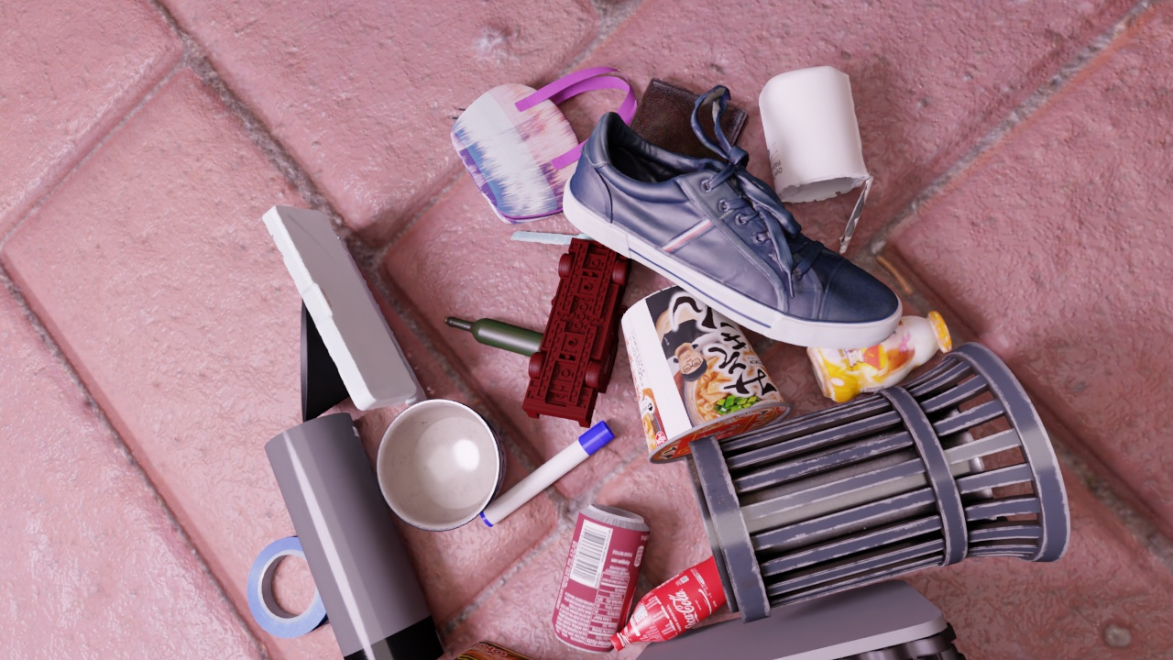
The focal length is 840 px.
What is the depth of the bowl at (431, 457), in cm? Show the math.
Edge pixels: (439, 399), (439, 531)
Actual size: about 12.0 cm
Apparent size = 531 - 399 = 132 px
Depth = focal length * actual size / apparent size = 840 * 12.0 / 132 = 76.4 cm
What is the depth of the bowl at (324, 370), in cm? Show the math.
Edge pixels: (304, 303), (309, 420)
Actual size: about 11.0 cm
Apparent size = sqrt((309 - 304)^2 + (420 - 303)^2) = 117 px
Depth = focal length * actual size / apparent size = 840 * 11.0 / 117 = 79.0 cm
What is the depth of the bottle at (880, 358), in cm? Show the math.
Edge pixels: (816, 379), (950, 334)
Actual size: about 11.6 cm
Apparent size = sqrt((950 - 816)^2 + (379 - 334)^2) = 141 px
Depth = focal length * actual size / apparent size = 840 * 11.6 / 141 = 69.1 cm
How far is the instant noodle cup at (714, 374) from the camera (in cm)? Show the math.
Edge pixels: (664, 289), (720, 438)
Actual size: about 13.4 cm
Apparent size = sqrt((720 - 664)^2 + (438 - 289)^2) = 159 px
Depth = focal length * actual size / apparent size = 840 * 13.4 / 159 = 70.8 cm
